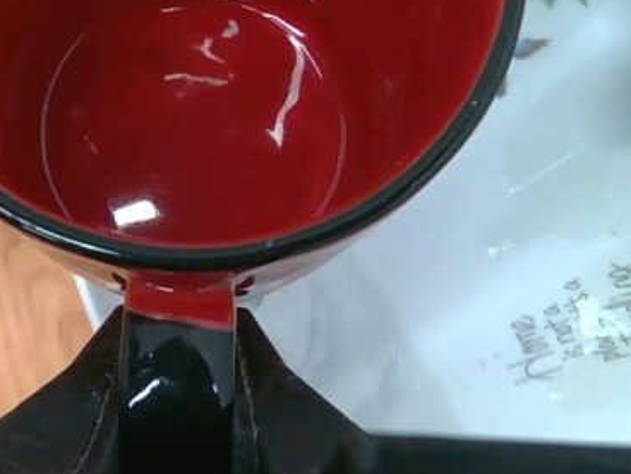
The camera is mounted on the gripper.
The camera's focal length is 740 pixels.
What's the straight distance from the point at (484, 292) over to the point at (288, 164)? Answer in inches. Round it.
6 inches
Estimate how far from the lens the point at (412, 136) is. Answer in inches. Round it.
4 inches
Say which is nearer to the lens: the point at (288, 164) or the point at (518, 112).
The point at (288, 164)
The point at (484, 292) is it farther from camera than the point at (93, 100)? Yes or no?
Yes
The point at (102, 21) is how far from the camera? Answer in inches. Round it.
6 inches
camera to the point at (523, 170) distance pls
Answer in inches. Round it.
11 inches
